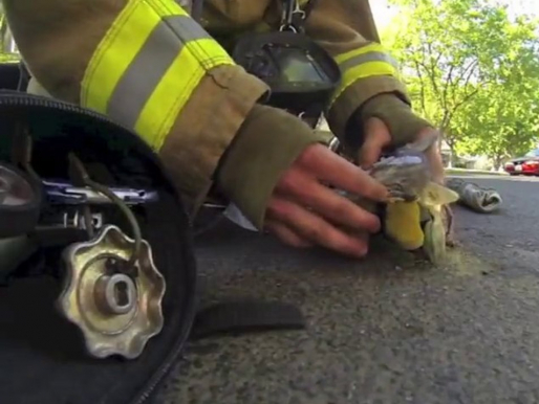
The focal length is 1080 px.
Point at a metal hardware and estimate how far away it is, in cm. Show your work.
Position in the image: (112, 294)
Opposite edges: (98, 233), (128, 358)
Size in the image = sqrt((128 - 98)^2 + (358 - 233)^2) = 129 px
Real size ≈ 6.5 cm
Distance = focal length * real size / size in the image = 1080 * 6.5 / 129 = 54.4 cm
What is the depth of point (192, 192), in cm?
66.8
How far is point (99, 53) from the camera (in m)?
0.64
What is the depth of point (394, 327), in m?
0.70
